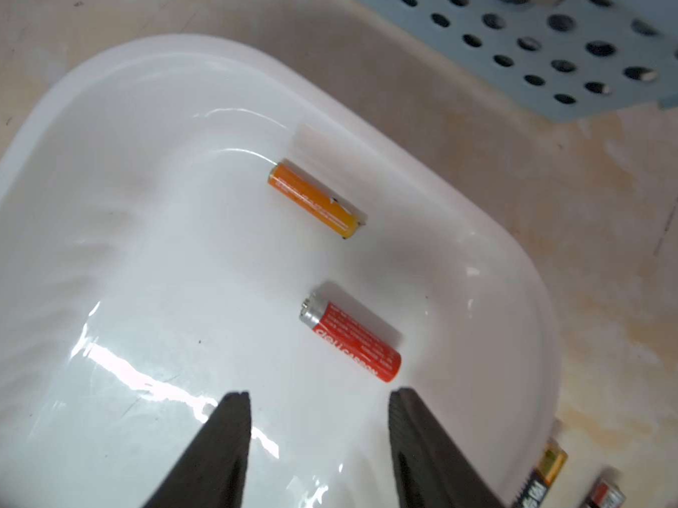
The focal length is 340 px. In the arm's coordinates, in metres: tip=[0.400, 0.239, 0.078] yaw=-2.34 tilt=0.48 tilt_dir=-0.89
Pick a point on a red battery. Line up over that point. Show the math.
Red battery: at (334, 325)
Spot straight below the gripper: (309, 345)
Offset right in the picture ≈ 0.010 m
Offset up in the picture ≈ 0.011 m
Picture right, in the arm's axes = (cos(yaw), sin(yaw)) = (cos(-2.34), sin(-2.34)) = (-0.696, -0.718)
Picture up, in the arm's axes = (-sin(yaw), cos(yaw)) = (0.718, -0.696)
Move = offset right × picture right + offset up × picture up = 0.010 × (-0.696, -0.718) + 0.011 × (0.718, -0.696) = (0.001, -0.015) m
Target = tip + move = (0.400, 0.239) + (0.001, -0.015) = (0.401, 0.224) m
Distance to move = √(0.001² + (-0.015)²) = 0.015 m
Lined up already (within 0.02 m)? 0.015 < 0.02, so yes
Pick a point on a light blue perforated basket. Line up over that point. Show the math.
Light blue perforated basket: at (640, 38)
Spot straight below the gripper: (309, 345)
Offset right in the picture ≈ 0.091 m
Offset up in the picture ≈ 0.102 m
Picture right, in the arm's axes = (cos(yaw), sin(yaw)) = (cos(-2.34), sin(-2.34)) = (-0.696, -0.718)
Picture up, in the arm's axes = (-sin(yaw), cos(yaw)) = (0.718, -0.696)
Move = offset right × picture right + offset up × picture up = 0.091 × (-0.696, -0.718) + 0.102 × (0.718, -0.696) = (0.010, -0.136) m
Target = tip + move = (0.400, 0.239) + (0.010, -0.136) = (0.410, 0.103) m
Distance to move = √(0.010² + (-0.136)²) = 0.136 m
Lined up already (within 0.02 m)? 0.136 ≥ 0.02, so no
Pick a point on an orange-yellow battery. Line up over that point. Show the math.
Orange-yellow battery: at (287, 182)
Spot straight below the gripper: (309, 345)
Offset right in the picture ≈ -0.010 m
Offset up in the picture ≈ 0.069 m
Picture right, in the arm's axes = (cos(yaw), sin(yaw)) = (cos(-2.34), sin(-2.34)) = (-0.696, -0.718)
Picture up, in the arm's axes = (-sin(yaw), cos(yaw)) = (0.718, -0.696)
Move = offset right × picture right + offset up × picture up = -0.010 × (-0.696, -0.718) + 0.069 × (0.718, -0.696) = (0.057, -0.041) m
Target = tip + move = (0.400, 0.239) + (0.057, -0.041) = (0.457, 0.198) m
Distance to move = √(0.057² + (-0.041)²) = 0.070 m
Lined up already (within 0.02 m)? 0.070 ≥ 0.02, so no
